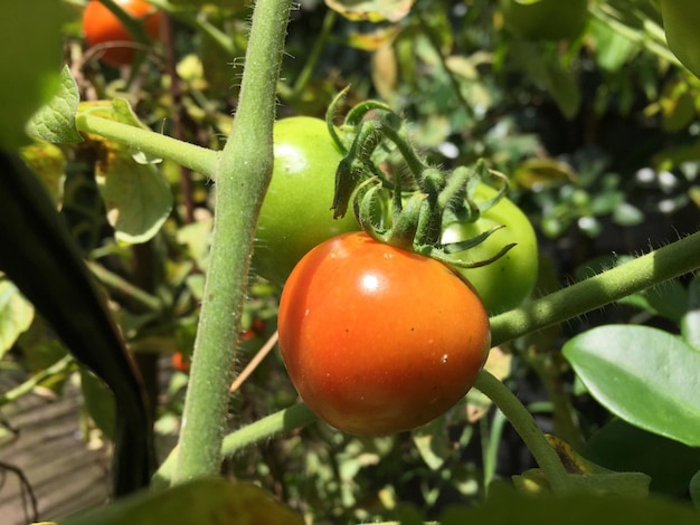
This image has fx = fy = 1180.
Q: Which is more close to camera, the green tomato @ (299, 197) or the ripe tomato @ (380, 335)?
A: the ripe tomato
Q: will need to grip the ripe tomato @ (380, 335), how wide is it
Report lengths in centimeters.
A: 4.8 centimetres
